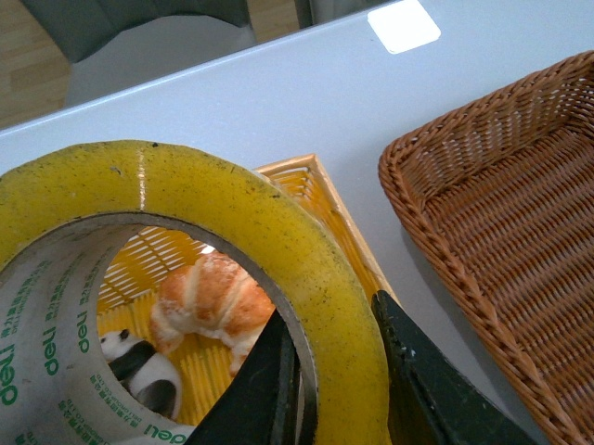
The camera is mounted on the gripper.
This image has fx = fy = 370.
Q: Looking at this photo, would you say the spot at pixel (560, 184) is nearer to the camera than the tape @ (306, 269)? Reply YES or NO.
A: NO
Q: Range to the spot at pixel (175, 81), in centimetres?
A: 45.6 centimetres
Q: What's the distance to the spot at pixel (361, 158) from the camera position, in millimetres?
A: 381 millimetres
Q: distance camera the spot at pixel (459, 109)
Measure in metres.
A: 0.307 metres
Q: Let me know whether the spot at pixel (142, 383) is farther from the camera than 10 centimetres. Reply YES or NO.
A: YES
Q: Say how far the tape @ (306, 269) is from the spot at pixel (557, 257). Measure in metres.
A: 0.315 metres
